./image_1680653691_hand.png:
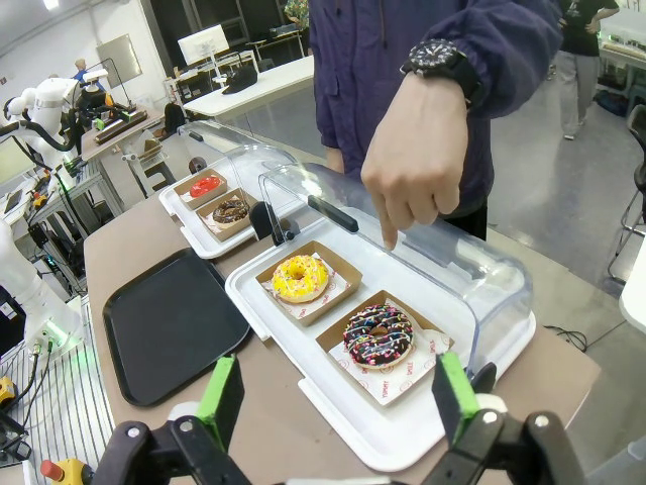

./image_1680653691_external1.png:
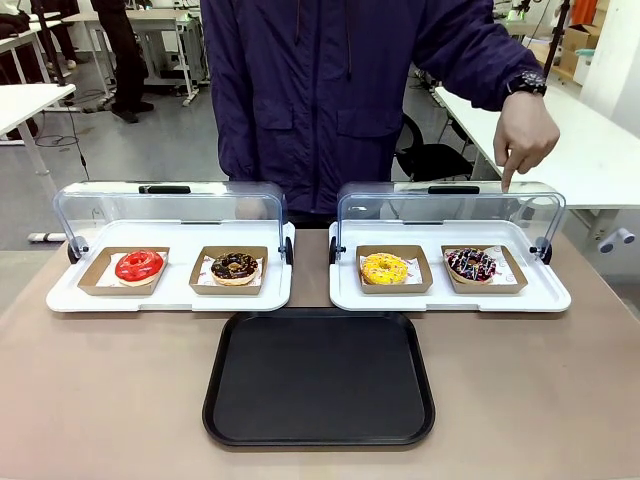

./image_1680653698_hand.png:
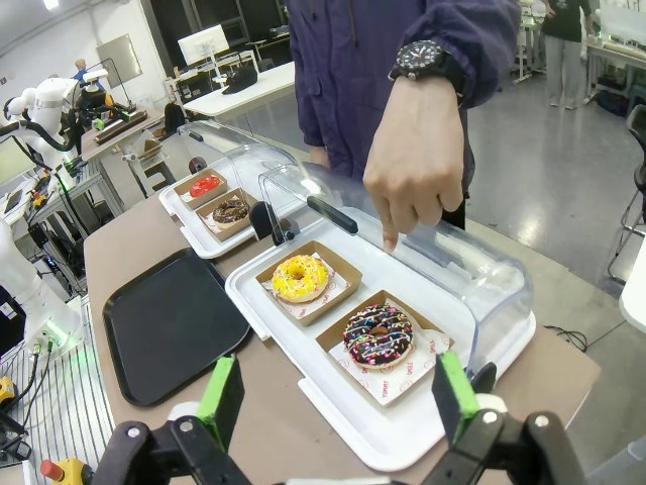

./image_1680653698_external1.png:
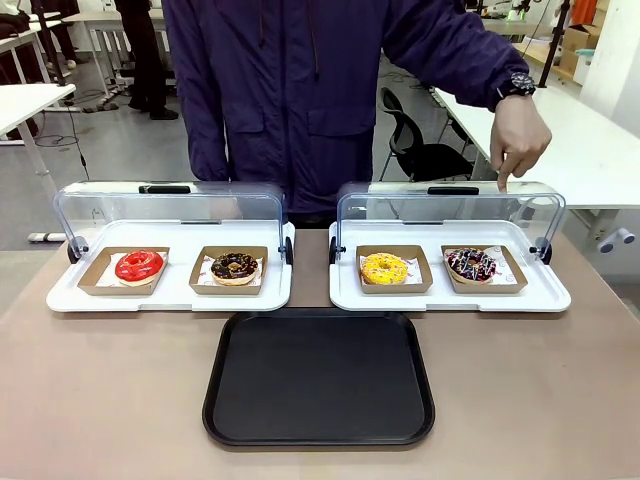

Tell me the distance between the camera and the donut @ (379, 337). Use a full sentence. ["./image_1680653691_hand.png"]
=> The donut @ (379, 337) sits 0.458 m from the camera.
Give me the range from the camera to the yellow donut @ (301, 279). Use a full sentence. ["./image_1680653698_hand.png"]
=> The depth at the yellow donut @ (301, 279) is 0.604 m.
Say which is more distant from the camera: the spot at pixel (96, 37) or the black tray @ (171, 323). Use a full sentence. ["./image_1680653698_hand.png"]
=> As for the spot at pixel (96, 37) and the black tray @ (171, 323), the farther away is the spot at pixel (96, 37).
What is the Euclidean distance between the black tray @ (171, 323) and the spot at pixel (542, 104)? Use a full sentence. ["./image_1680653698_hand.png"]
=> The black tray @ (171, 323) and the spot at pixel (542, 104) are 3.415 m apart.
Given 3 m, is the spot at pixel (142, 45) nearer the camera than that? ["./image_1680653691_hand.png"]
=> nope
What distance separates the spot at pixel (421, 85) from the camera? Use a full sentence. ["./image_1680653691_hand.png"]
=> The spot at pixel (421, 85) sits 0.295 m from the camera.
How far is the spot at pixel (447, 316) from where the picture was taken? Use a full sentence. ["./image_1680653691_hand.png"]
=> Along the camera's viewing axis, the spot at pixel (447, 316) is 0.502 m out.
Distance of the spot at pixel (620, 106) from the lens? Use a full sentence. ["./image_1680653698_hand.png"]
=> In camera coordinates, the spot at pixel (620, 106) has a depth of 2.309 m.
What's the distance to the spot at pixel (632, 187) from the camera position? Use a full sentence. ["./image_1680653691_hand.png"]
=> From where the picture was taken, the spot at pixel (632, 187) is about 1.635 m away.
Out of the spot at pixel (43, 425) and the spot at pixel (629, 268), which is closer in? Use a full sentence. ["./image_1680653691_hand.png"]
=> Weighing the spot at pixel (43, 425) against the spot at pixel (629, 268) for camera distance, the nearer is the spot at pixel (43, 425).
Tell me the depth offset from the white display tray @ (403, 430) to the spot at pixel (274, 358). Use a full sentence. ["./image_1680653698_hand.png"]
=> From the camera, the spot at pixel (274, 358) is more distant than the white display tray @ (403, 430) by 0.128 m.
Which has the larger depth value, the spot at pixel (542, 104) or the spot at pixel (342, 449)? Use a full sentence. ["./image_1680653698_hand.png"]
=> For the spot at pixel (542, 104) versus the spot at pixel (342, 449), the deeper object is the spot at pixel (542, 104).
